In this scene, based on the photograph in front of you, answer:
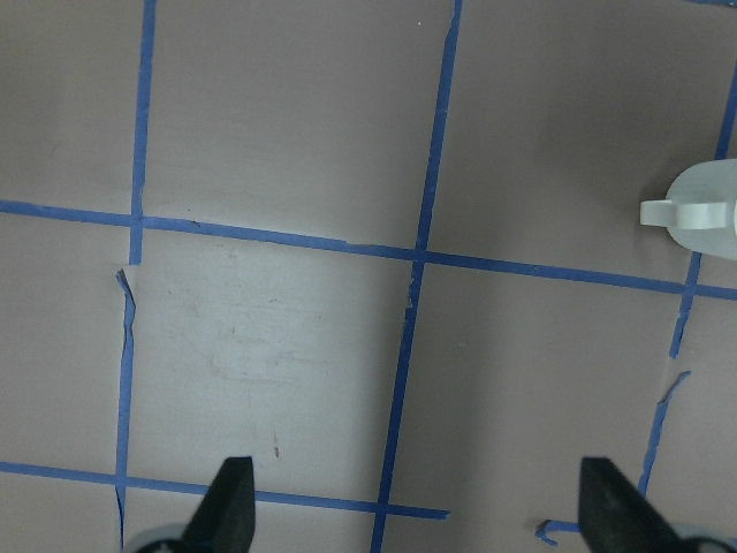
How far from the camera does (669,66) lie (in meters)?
0.437

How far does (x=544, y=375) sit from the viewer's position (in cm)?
47.9

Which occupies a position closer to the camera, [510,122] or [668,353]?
[510,122]

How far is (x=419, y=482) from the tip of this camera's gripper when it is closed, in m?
0.360

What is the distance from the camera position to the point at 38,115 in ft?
1.418

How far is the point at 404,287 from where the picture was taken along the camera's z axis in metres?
0.463

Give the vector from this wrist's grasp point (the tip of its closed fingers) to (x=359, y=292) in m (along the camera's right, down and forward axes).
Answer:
(-0.024, -0.044, 0.302)

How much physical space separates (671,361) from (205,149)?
448 millimetres

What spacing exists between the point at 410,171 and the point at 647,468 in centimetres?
35.4

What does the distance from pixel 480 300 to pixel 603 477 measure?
0.338m

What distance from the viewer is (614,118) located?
44.4 centimetres

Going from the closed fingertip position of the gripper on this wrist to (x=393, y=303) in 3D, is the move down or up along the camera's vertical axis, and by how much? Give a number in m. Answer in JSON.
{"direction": "up", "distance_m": 0.034}

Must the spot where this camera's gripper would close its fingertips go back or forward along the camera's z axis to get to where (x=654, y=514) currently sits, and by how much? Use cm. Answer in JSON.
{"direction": "back", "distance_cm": 4.6}

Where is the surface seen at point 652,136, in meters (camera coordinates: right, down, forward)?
(0.234, -0.117, 0.447)

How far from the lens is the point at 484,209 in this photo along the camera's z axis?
1.487 feet

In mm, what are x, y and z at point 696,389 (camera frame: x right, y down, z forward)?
(295, 105, 485)

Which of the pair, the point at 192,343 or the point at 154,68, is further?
the point at 192,343

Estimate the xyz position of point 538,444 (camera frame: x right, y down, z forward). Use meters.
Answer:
(0.152, 0.155, 0.490)

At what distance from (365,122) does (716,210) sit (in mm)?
268

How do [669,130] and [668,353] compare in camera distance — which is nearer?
[669,130]

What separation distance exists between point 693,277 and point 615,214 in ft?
0.303

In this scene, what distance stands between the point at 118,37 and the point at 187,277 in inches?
7.84

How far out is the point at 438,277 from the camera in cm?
46.2

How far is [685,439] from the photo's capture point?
0.493 metres

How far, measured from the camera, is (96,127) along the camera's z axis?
0.435 m
